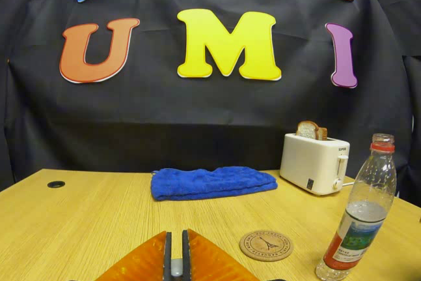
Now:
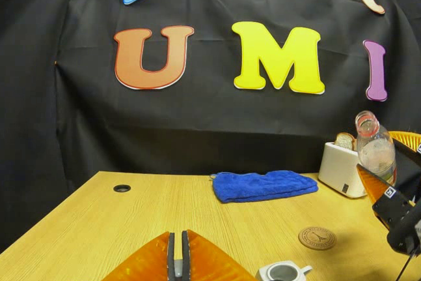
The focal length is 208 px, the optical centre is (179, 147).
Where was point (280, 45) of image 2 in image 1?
[229, 30]
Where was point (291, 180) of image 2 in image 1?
[244, 176]
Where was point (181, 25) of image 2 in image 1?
[128, 17]
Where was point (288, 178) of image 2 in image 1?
[241, 174]
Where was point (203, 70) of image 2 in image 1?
[147, 60]
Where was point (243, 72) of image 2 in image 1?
[187, 59]
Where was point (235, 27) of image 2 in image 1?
[180, 14]
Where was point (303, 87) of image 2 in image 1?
[256, 72]
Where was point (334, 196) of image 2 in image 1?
[296, 194]
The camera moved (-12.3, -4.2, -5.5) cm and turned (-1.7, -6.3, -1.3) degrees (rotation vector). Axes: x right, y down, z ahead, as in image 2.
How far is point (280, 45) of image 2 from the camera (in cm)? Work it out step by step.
Match in image 1: (229, 30)
Lens distortion: too large to triangulate
Depth ≈ 61.8 cm
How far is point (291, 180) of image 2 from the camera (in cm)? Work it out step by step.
Match in image 1: (244, 176)
Lens distortion: too large to triangulate
Depth ≈ 60.1 cm
